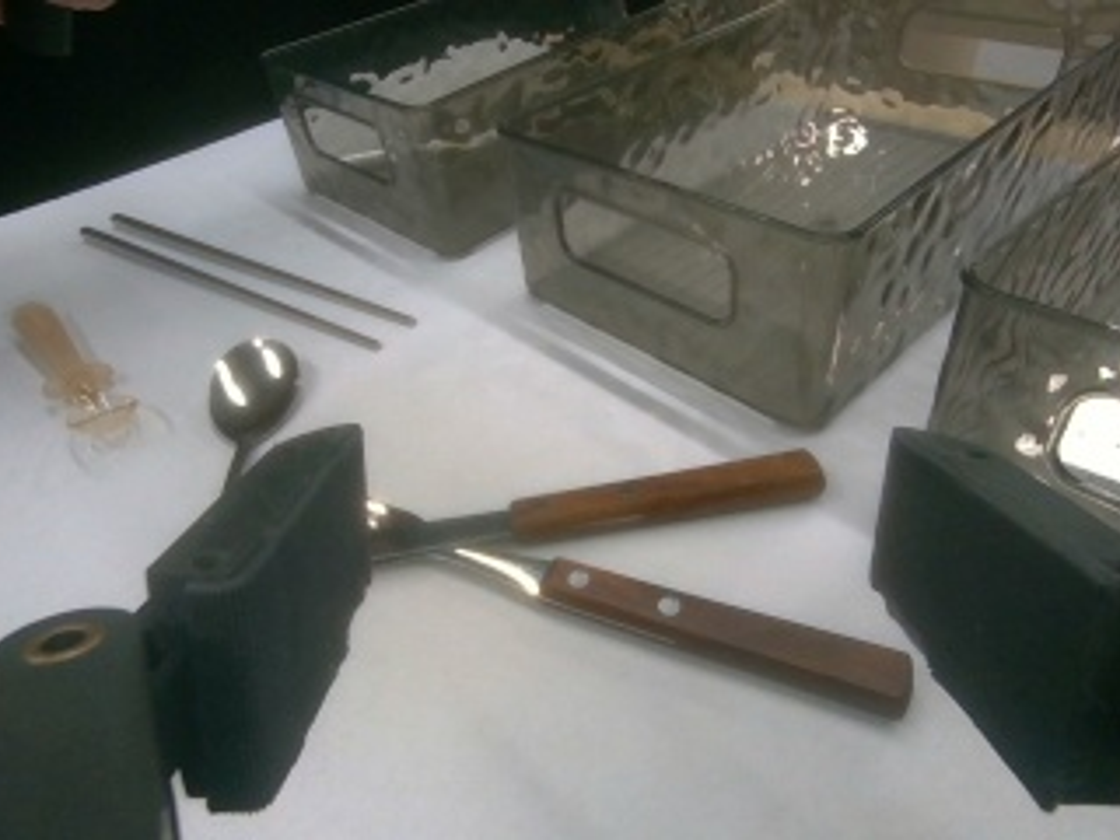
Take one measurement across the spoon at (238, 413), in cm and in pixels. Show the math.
Actual size ≈ 2.9 cm
Opposite edges: (211, 413), (285, 413)
Size in the image = 285 - 211 = 74 px
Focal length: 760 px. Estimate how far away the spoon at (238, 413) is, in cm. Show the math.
Distance = focal length × actual size / size in the image = 760 × 2.9 / 74 = 29.8 cm
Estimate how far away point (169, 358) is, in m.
0.339
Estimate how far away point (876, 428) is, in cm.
25.9
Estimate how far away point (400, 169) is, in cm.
35.8
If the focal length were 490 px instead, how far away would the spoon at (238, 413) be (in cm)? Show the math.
Distance = focal length × actual size / size in the image = 490 × 2.9 / 74 = 19.2 cm
